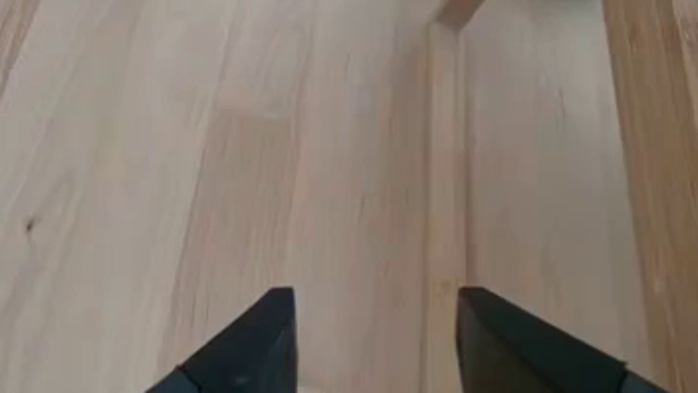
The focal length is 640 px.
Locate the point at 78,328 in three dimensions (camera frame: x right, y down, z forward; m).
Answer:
(-0.111, 0.054, 0.257)

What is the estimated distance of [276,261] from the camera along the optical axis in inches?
11.79

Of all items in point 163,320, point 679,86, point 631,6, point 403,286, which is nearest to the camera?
point 679,86

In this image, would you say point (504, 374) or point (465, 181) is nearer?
point (504, 374)

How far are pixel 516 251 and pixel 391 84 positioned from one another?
4.49 inches

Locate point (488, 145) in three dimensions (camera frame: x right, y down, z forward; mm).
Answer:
(79, -28, 374)

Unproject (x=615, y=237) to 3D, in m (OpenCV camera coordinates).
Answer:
(0.152, 0.024, 0.377)

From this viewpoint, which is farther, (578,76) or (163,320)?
(578,76)

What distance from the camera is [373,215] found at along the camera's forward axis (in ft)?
1.078

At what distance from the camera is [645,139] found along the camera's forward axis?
19.6 cm

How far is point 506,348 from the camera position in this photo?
85mm

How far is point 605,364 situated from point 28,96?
0.939 feet

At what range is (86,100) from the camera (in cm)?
30.1

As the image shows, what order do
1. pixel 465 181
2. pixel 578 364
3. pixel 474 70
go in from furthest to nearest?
pixel 474 70 > pixel 465 181 > pixel 578 364

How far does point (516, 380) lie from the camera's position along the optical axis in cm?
8.2

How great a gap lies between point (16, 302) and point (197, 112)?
12.2 cm

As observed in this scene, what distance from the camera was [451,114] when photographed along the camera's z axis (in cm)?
36.8

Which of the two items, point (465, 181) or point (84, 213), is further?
point (465, 181)

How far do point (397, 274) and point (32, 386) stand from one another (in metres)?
0.169

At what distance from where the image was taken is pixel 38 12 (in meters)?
0.312

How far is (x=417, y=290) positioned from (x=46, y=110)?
194mm

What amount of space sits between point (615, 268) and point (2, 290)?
310 mm

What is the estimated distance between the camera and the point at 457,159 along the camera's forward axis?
35.8 centimetres
